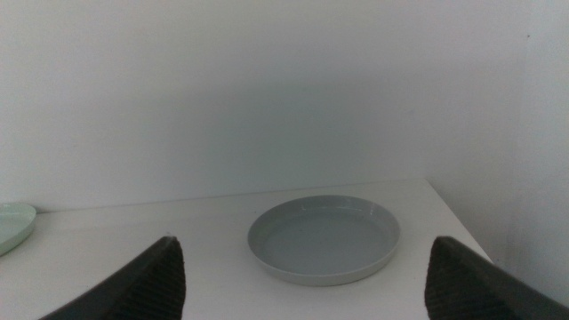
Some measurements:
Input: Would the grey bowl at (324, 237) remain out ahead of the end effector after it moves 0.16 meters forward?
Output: yes
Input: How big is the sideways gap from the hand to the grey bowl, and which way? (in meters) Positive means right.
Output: 0.045
